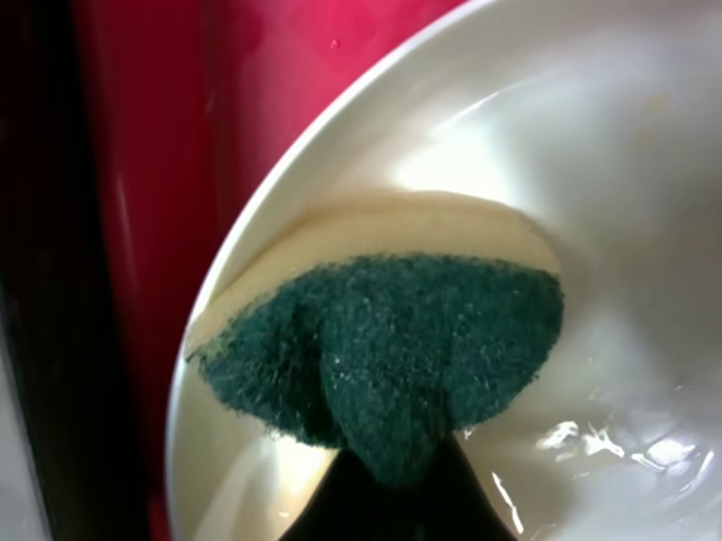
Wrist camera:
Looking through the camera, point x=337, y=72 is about 9 centimeters away.
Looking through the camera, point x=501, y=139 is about 8 centimeters away.
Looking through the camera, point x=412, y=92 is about 8 centimeters away.
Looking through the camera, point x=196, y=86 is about 9 centimeters away.
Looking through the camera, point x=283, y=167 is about 8 centimeters away.
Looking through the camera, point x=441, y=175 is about 9 centimeters away.
